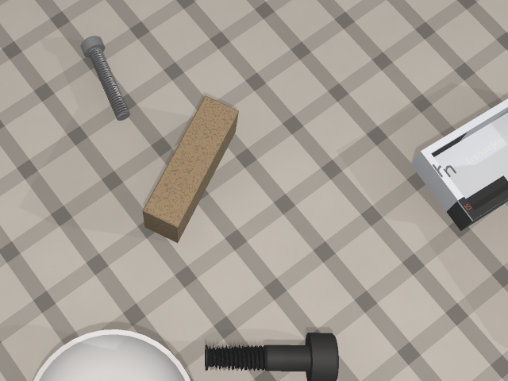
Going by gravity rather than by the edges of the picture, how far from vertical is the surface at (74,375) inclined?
About 53 degrees

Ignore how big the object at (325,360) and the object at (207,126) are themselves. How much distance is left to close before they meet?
About 0.070 meters

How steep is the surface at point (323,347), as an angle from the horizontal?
About 18 degrees

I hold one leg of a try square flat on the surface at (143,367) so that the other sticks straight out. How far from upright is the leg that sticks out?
About 36 degrees

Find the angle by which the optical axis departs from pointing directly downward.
About 20 degrees

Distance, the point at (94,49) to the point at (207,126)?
About 0.105 meters

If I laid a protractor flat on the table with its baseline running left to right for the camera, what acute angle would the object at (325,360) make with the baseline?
About 1 degree

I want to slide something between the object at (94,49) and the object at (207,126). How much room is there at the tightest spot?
About 0.044 meters

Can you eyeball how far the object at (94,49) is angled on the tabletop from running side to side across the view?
About 65 degrees

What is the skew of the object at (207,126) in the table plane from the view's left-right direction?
About 65 degrees

